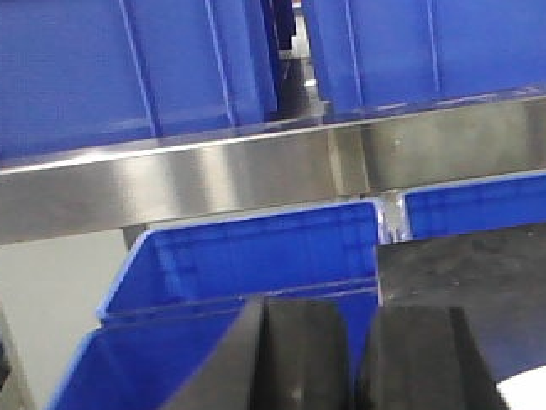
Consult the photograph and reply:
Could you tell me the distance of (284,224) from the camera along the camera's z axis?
142.8 centimetres

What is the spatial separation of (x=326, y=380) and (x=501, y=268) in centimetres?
51.4

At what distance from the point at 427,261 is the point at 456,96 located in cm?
15.1

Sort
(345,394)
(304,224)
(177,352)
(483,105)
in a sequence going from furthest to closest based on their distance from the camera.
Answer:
(304,224) → (177,352) → (483,105) → (345,394)

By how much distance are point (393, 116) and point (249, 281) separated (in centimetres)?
86.4

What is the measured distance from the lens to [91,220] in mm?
670

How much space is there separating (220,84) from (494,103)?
220 millimetres

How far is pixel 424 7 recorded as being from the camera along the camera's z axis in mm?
665

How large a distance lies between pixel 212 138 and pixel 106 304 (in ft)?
2.004

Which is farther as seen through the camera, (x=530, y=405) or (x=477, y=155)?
(x=477, y=155)

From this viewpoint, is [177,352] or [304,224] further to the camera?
[304,224]

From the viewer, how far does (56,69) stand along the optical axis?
2.252ft

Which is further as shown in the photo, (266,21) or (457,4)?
(266,21)

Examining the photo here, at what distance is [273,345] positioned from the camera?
0.106m

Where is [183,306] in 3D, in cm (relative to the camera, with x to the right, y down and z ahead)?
(-12.0, 13.8, 115.0)

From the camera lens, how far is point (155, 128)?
27.37 inches

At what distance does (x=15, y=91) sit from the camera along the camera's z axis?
27.33 inches

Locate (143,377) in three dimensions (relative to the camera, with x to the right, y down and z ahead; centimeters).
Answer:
(-17.6, 23.7, 117.2)

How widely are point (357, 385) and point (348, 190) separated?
0.552 m

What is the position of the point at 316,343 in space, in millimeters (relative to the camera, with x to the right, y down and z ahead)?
(6, 18, 106)

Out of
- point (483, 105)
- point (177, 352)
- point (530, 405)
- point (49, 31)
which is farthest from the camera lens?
point (177, 352)

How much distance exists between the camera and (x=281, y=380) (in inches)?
3.93

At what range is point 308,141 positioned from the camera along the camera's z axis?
0.639m
